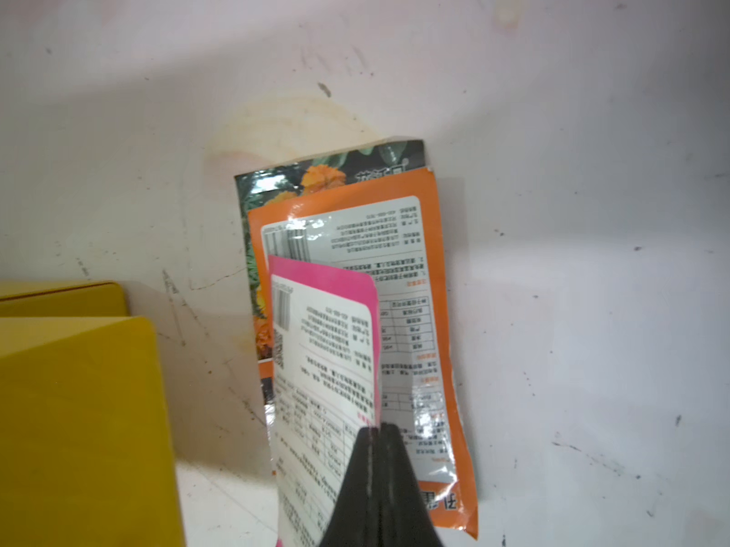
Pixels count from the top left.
Need depth of the surface at column 573, row 327 from the camera. (in inches)
5.4
Depth to the pink-bordered bag, please. (in inches)
4.6
Find an orange-bordered bag. Give the pixel, then the depth in inches.
column 415, row 265, 5.8 inches
